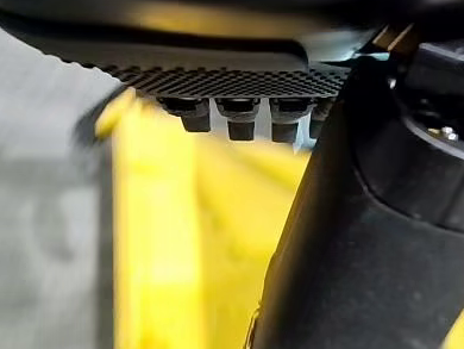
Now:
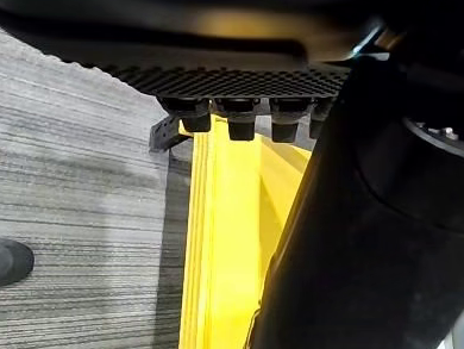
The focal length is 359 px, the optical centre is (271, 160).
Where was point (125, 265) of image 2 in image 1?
[57, 262]
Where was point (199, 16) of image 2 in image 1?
on the gripper
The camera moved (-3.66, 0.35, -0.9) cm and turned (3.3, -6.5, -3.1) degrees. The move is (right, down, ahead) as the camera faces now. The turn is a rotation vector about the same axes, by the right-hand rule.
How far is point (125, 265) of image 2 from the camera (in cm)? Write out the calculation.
In image 1: (57, 262)
Lens distortion: small
With the camera's turn undone = (57, 262) rotated by (-3.3, 6.5, 3.1) degrees = (101, 268)
Shift in x = 101 - 125 = -24 px
Pixels from centre = 101 - 271 = -170 px
Depth = (focal length * move right - pixels from centre * move ahead) / shift = (359 * (-3.66) - (-170) * (-0.9)) / (-24) = (-1313.94 - 153) / (-24) = -1466.94 / (-24) = 61.1 cm
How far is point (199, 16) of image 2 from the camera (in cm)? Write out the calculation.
In image 1: it moves with the camera, so can't triangulate
Estimated depth ~ 6.0 cm
